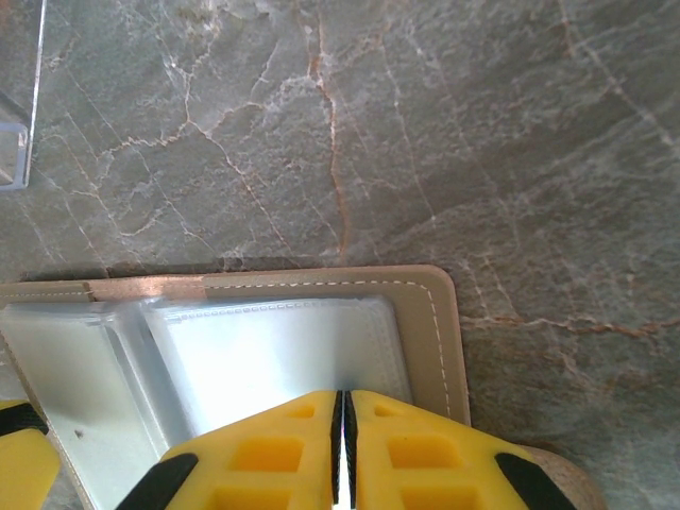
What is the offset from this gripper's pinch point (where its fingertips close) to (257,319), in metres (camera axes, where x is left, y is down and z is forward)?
(0.020, -0.020, 0.001)

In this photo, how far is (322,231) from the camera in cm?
8.5

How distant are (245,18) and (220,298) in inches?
2.40

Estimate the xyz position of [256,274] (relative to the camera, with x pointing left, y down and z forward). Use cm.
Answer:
(2.0, 0.5, 9.5)

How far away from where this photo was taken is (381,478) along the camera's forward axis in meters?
0.058

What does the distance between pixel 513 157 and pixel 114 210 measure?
9.8 centimetres

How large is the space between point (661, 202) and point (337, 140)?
52mm

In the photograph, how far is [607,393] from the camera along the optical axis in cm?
7.4

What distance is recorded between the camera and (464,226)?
73 millimetres

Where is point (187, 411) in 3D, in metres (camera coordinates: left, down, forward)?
(0.045, 0.046, 0.118)

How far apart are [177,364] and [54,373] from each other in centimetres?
4.8

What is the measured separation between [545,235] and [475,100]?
0.081 ft

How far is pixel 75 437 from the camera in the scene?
0.138 metres

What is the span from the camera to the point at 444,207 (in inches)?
2.88

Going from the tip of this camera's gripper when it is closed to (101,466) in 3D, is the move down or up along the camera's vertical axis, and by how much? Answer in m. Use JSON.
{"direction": "down", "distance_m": 0.038}

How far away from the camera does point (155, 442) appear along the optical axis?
0.393ft

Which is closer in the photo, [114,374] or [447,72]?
[447,72]

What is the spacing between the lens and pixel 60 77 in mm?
99

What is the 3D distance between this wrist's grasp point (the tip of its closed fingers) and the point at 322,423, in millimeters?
21

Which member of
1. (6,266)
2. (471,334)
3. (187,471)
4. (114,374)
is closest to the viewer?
(187,471)

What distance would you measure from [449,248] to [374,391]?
3.6cm

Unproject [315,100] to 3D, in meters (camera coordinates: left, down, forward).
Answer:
(0.005, -0.028, 0.076)

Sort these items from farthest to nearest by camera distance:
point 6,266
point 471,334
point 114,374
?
point 6,266 → point 114,374 → point 471,334

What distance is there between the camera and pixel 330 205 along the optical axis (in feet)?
0.270

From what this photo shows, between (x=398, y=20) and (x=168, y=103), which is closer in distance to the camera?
(x=398, y=20)

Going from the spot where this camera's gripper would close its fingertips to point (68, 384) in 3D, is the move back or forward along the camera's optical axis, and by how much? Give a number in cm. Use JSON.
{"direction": "forward", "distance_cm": 3.3}
